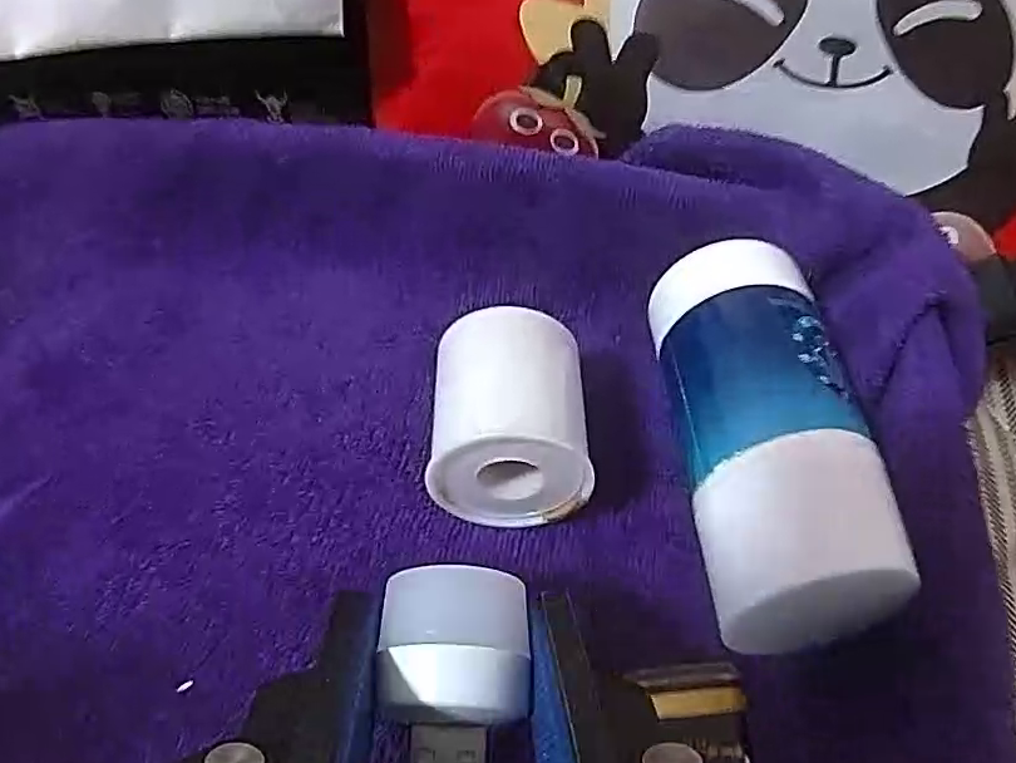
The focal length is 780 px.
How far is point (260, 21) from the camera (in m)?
0.162
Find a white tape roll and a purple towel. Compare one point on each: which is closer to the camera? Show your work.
White tape roll: at (509, 446), depth: about 12.9 cm
Purple towel: at (154, 429), depth: about 16.0 cm
Depths: 12.9 < 16.0
Closer: white tape roll
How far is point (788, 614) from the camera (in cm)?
11.2
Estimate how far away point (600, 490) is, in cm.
15.0
